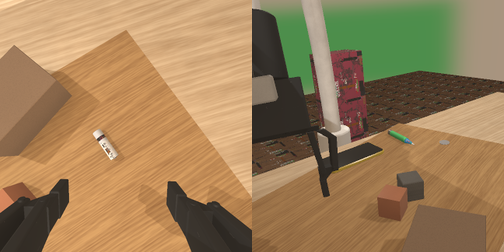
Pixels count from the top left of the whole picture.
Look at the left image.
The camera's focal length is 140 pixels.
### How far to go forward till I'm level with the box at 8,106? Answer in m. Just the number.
0.060

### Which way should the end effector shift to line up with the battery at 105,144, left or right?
left

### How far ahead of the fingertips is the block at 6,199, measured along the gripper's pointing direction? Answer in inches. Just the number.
1.8

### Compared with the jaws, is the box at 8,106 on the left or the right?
left

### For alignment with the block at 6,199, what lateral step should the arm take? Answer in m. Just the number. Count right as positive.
-0.145

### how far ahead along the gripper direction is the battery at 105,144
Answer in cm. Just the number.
8.4

